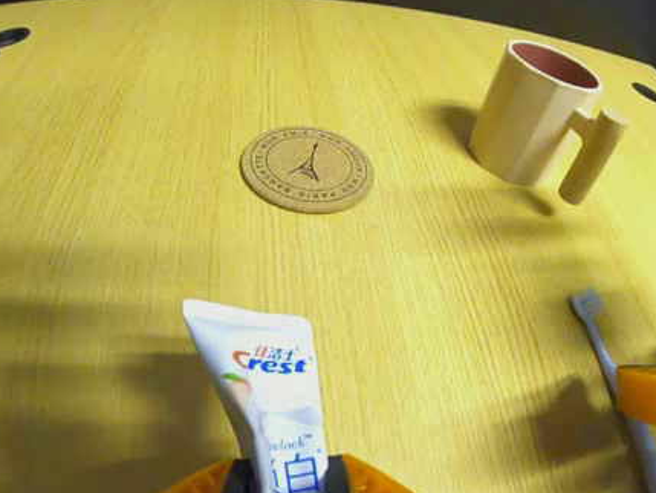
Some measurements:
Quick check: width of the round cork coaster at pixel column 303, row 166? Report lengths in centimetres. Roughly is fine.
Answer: ~9 centimetres.
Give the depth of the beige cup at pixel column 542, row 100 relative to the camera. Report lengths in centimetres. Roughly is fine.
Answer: ~29 centimetres.
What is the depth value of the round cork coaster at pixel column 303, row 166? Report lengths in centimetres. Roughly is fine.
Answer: ~32 centimetres.
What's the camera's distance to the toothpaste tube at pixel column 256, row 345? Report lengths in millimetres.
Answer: ~138 millimetres.
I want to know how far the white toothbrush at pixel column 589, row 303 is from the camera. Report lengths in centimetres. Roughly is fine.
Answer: ~27 centimetres.
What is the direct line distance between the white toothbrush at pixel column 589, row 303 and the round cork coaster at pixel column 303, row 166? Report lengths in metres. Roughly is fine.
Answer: ~0.22 metres.
